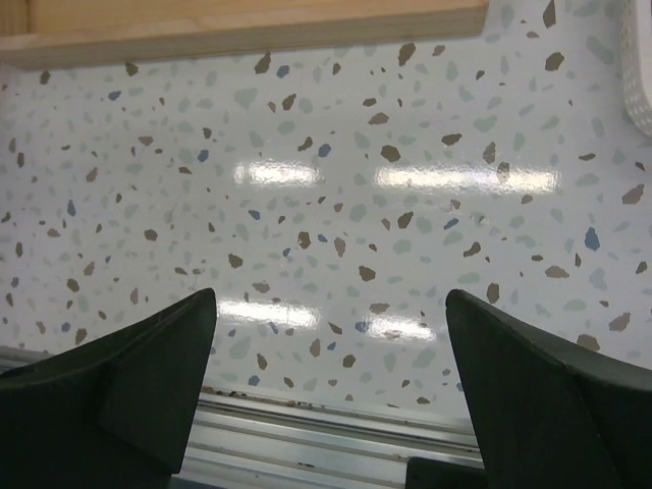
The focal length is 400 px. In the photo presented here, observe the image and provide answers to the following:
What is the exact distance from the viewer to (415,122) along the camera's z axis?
409 millimetres

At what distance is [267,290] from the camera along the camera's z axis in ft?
1.491

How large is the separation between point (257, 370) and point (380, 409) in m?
0.146

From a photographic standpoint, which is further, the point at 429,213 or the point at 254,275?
the point at 254,275

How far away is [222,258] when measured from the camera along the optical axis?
1.527 ft

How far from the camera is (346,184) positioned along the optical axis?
1.405ft

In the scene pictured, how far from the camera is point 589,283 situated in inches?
14.92

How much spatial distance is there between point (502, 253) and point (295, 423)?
291 mm

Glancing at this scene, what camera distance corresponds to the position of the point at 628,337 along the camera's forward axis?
373 mm

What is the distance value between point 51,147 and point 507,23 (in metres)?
0.558

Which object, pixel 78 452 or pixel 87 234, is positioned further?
pixel 87 234

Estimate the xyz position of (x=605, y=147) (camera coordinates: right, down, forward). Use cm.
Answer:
(25.4, -9.7, 37.1)

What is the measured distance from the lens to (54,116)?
51.1cm

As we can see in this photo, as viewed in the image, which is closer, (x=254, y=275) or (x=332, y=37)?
(x=332, y=37)

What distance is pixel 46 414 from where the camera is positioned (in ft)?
0.220

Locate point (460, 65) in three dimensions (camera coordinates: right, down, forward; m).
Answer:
(0.126, -0.184, 0.397)

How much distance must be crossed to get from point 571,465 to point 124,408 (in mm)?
95

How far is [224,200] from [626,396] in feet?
1.451

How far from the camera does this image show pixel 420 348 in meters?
0.418

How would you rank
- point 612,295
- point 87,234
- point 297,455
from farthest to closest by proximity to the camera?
1. point 87,234
2. point 297,455
3. point 612,295

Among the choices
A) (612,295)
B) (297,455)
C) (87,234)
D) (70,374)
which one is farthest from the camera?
(87,234)

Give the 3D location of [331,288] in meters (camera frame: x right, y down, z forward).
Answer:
(-0.003, 0.041, 0.437)

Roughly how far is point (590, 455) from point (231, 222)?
1.403 ft
